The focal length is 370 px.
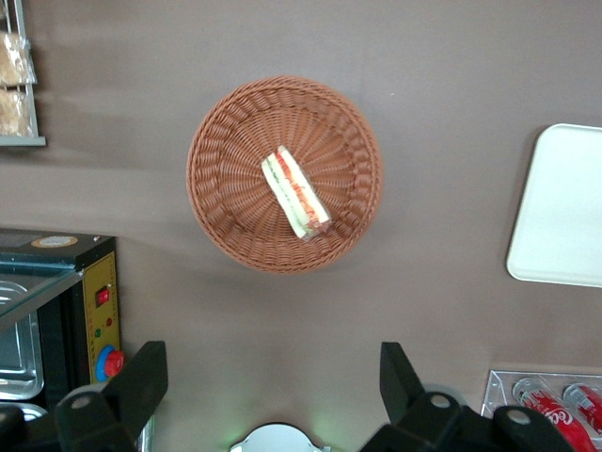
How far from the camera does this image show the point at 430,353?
0.678 meters

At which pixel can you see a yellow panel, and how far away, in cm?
(101, 317), 57.7 cm

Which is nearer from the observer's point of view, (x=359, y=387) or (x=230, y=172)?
(x=230, y=172)

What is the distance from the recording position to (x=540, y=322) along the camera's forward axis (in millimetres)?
664

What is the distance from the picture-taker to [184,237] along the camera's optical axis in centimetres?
61.9

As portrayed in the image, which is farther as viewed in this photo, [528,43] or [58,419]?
[528,43]

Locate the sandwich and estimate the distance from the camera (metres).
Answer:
[293, 193], 0.516 metres

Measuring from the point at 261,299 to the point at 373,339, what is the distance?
0.218 metres

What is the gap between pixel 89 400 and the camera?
0.106 m

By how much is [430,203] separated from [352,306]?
8.80 inches

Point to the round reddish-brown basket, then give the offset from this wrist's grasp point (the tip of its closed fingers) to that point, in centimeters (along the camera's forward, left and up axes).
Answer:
[217, 188], offset (42.3, 12.6, 12.0)

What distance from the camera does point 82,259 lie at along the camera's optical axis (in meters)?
0.516

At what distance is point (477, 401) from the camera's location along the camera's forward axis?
704 millimetres

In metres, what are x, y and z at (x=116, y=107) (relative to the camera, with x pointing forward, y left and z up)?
(0.566, 0.292, 0.192)

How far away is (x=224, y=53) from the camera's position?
54.9 cm

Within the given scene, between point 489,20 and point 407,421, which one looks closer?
point 407,421

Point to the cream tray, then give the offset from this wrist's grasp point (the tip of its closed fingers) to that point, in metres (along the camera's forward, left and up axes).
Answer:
(564,208), offset (0.446, -0.452, 0.090)

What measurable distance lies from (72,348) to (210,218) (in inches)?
10.74

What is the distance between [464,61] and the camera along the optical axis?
0.555 meters

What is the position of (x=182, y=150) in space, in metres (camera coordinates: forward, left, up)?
(0.583, 0.195, 0.129)

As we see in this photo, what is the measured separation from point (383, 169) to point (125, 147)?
1.366 feet
